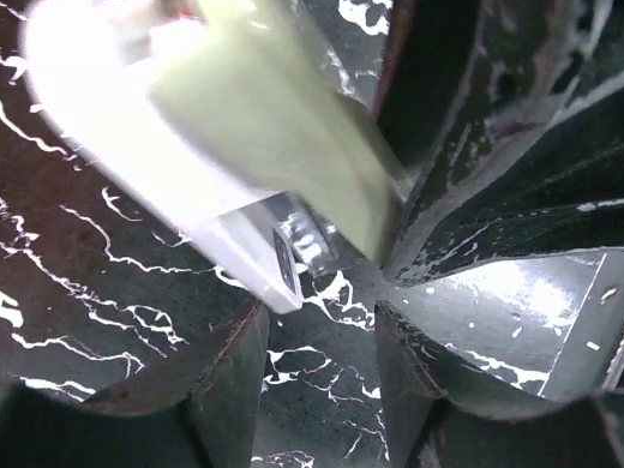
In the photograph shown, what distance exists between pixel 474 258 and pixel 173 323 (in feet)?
0.62

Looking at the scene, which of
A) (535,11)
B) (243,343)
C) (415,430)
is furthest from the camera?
(243,343)

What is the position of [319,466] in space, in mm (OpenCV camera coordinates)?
(4, 128, 251)

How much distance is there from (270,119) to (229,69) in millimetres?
11

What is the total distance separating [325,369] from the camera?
0.840 ft

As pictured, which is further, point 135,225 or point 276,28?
point 135,225

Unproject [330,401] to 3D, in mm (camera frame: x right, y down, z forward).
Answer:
(10, 92, 254)

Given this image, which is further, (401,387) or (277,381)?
(277,381)

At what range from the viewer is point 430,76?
11.1 cm

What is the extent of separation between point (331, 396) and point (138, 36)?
0.22 m

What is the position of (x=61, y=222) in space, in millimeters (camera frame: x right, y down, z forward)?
(-140, -6, 265)

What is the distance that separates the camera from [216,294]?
26.0 cm

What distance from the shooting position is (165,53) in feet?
0.21

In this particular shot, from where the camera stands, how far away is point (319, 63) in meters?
0.08

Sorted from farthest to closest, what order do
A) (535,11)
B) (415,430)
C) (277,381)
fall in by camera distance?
1. (277,381)
2. (415,430)
3. (535,11)

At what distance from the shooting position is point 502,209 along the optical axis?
0.304 feet

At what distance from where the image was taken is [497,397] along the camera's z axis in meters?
0.07

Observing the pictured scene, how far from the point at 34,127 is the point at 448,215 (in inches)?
10.41

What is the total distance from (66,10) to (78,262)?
0.721ft

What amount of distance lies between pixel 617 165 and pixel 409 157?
58 mm

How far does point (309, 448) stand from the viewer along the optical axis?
252 millimetres

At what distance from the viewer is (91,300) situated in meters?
0.26

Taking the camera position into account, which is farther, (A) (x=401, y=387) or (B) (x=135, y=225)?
(B) (x=135, y=225)
